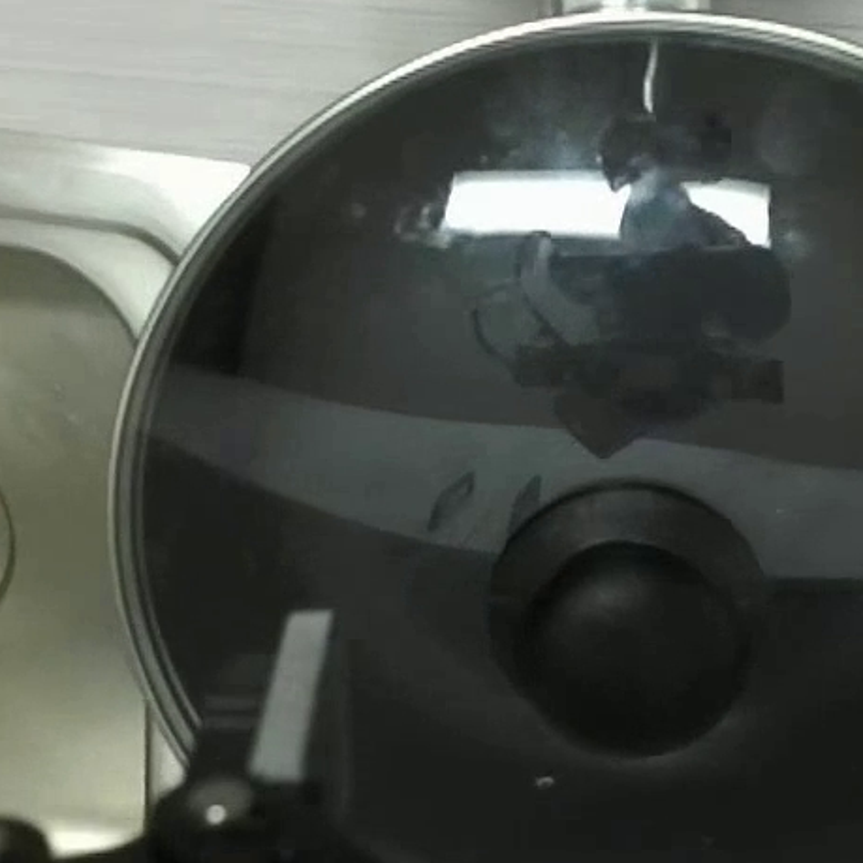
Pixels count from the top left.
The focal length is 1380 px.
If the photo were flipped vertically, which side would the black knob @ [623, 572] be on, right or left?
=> Right
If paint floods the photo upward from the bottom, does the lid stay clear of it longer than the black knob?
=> Yes
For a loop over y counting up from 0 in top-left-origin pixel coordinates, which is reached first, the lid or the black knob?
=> The lid
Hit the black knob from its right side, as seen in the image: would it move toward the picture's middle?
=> Yes
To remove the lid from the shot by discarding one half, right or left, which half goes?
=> Right
